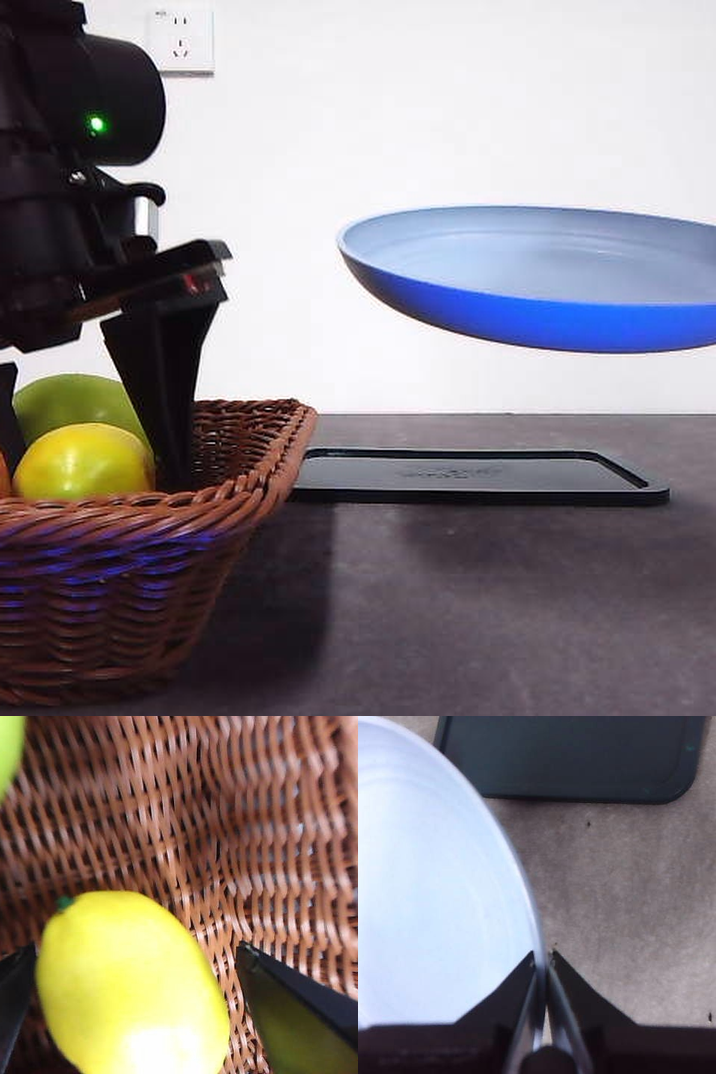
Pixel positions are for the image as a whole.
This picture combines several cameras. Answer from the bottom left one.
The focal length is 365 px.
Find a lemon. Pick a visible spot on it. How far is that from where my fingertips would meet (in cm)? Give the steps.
Where the fingertips would meet: at (137, 955), depth ≈ 13.3 cm
Lemon: at (131, 994), depth ≈ 10.5 cm
Forward = object depth - fingertip depth = 10.5 - 13.3 = -2.8 cm
Right of the fingertips ≈ -0.2 cm
Down from the fingertips ≈ 0.6 cm
Straight-line distance = √(forward² + right² + down²) = √((-2.8)² + (-0.2)² + 0.6²) = 2.9 cm
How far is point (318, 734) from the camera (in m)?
0.12
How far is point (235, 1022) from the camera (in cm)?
18.5
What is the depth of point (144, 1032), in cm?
10.4
